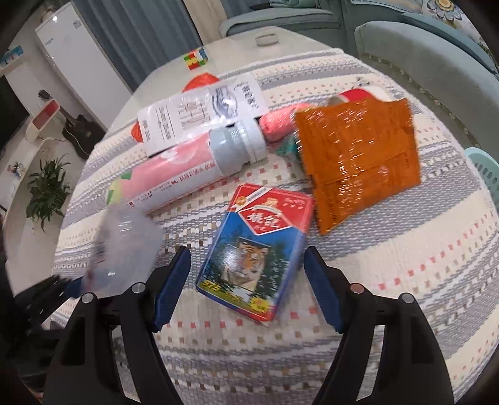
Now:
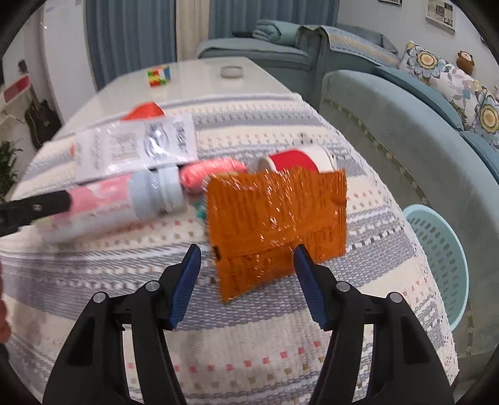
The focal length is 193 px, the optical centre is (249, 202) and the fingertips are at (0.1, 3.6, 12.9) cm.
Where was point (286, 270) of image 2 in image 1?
[374, 198]
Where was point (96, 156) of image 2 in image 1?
[164, 127]
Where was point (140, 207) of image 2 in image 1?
[224, 162]
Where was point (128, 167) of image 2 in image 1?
[201, 130]
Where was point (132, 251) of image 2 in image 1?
[218, 205]
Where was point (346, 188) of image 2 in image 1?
[411, 117]
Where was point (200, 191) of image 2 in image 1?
[281, 135]
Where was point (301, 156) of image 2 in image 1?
[365, 93]
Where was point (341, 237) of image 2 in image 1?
[415, 165]
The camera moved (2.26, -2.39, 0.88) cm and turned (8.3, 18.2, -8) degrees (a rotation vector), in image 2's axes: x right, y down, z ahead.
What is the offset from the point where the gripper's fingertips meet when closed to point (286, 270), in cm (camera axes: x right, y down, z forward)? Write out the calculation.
Same point in image 1: (374, 198)
Lens distortion: too large to triangulate
Depth ≈ 13.2 cm
Right of the camera ≈ 2.7 cm
Down from the camera ≈ 4.9 cm
From the fingertips = (right, down, depth) - fingertips = (2.7, 4.9, 13.2) - (0.1, 3.6, 12.9) = (2.6, 1.3, 0.3) cm
Between the fingers? maybe
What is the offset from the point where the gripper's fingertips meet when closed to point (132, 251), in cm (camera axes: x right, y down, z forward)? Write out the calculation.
Same point in image 1: (218, 205)
Lens distortion: too large to triangulate
Depth ≈ 14.4 cm
Right of the camera ≈ -10.3 cm
Down from the camera ≈ 4.3 cm
From the fingertips = (right, down, depth) - fingertips = (-10.3, 4.3, 14.4) - (0.1, 3.6, 12.9) = (-10.4, 0.7, 1.5) cm
Between the fingers? no
